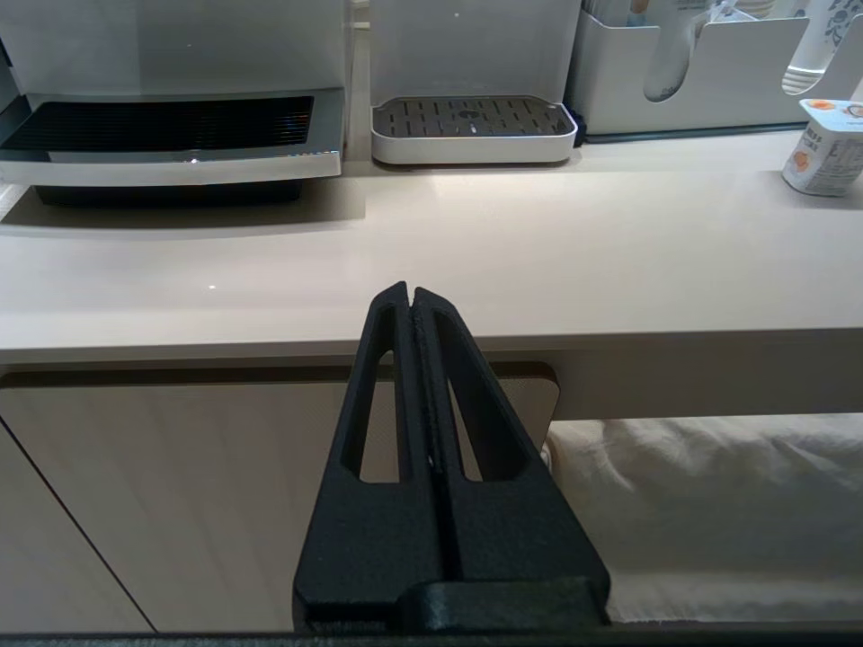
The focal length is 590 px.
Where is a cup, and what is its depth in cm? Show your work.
Location: (836, 148)
Edge pixels: (832, 197), (857, 101)
Size in the image = sqrt((857 - 832)^2 + (197 - 101)^2) = 99 px
True size: about 7.8 cm
Distance from the camera = focal length * true size / size in the image = 590 * 7.8 / 99 = 46.5 cm
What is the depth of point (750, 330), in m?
0.380
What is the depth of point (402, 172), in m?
0.538
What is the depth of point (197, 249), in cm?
45.5
